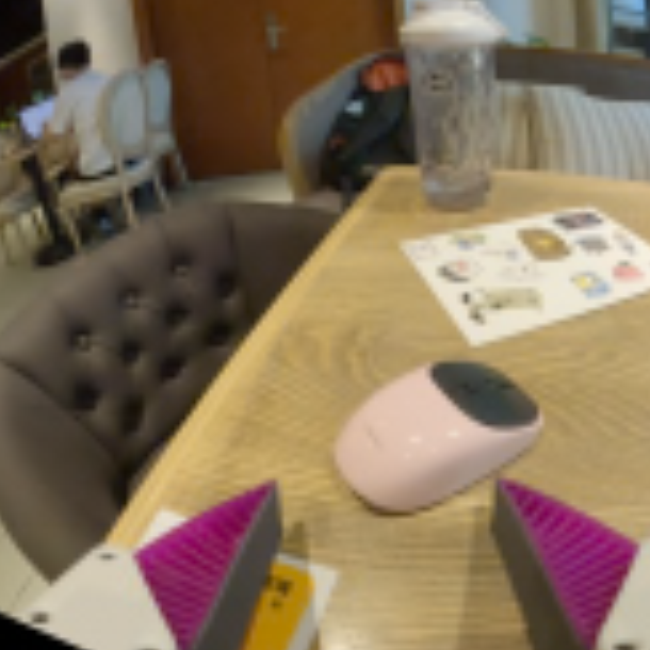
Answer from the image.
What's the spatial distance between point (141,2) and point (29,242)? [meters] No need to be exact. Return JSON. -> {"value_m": 2.0}
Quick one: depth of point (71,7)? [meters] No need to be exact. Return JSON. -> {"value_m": 2.5}
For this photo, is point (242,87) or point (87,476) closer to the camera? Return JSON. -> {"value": "point (87,476)"}
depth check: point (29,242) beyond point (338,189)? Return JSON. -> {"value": true}
